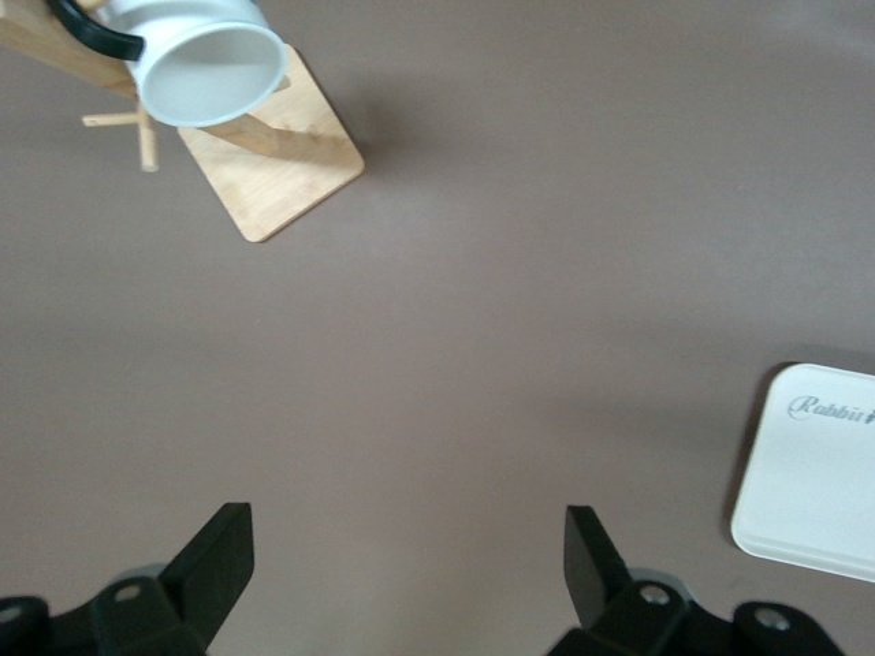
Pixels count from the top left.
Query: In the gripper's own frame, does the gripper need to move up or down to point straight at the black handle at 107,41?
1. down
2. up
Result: 2. up
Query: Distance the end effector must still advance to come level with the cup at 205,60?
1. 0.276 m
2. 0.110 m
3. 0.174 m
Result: 3. 0.174 m
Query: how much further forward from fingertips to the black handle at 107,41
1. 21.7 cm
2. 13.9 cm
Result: 2. 13.9 cm
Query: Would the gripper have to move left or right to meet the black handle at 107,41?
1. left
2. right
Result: 1. left
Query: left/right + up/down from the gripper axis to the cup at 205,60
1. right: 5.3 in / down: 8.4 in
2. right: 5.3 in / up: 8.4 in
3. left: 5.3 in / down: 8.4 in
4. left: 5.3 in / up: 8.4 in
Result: 4. left: 5.3 in / up: 8.4 in
